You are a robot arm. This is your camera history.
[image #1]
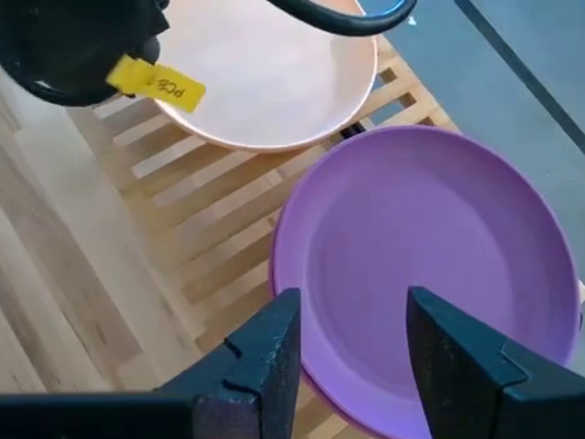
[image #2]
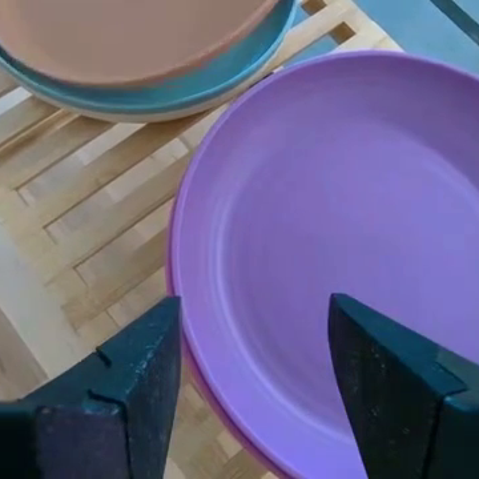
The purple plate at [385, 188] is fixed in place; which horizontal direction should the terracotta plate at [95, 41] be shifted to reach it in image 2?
right
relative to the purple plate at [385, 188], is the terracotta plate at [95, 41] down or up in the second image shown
up
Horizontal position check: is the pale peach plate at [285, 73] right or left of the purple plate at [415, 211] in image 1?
left
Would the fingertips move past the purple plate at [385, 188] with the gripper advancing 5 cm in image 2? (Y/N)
N
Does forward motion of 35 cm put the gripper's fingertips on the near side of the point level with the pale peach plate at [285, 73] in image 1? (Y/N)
N
